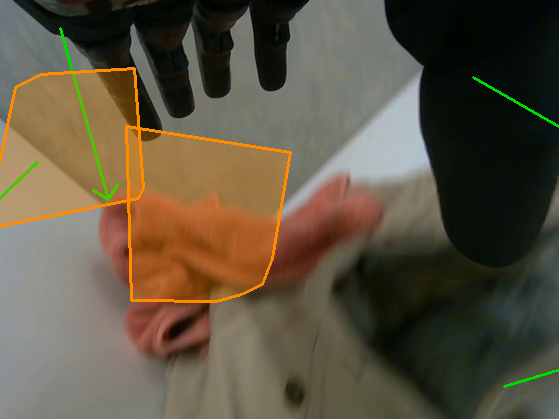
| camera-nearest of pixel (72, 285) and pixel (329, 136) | pixel (72, 285) |
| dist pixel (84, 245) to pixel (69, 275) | 7 centimetres |
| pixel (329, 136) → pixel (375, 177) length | 16 centimetres |
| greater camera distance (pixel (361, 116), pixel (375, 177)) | pixel (361, 116) |
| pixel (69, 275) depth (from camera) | 35 centimetres |
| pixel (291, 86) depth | 55 centimetres |
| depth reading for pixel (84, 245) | 41 centimetres |
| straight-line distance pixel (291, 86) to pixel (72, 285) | 41 centimetres |
